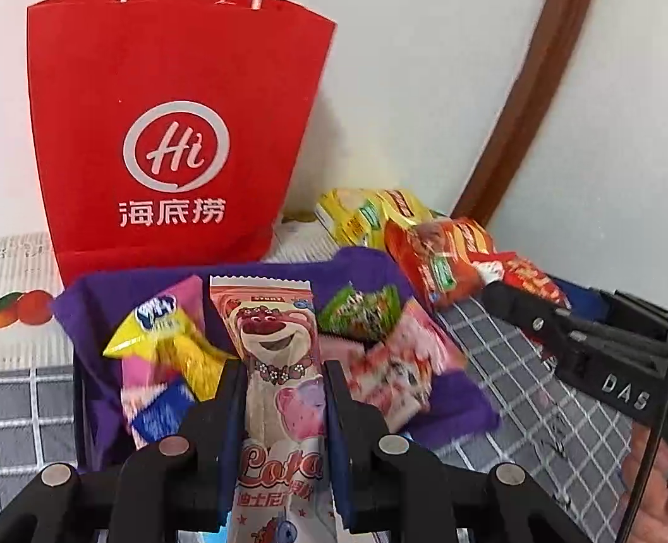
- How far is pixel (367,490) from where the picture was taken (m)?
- Looks like 0.069 metres.
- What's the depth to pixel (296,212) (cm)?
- Looks like 54.3 centimetres.
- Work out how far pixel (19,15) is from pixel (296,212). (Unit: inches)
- 17.0 inches
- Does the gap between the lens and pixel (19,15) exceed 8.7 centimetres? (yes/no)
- yes
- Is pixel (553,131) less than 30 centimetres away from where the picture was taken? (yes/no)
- no
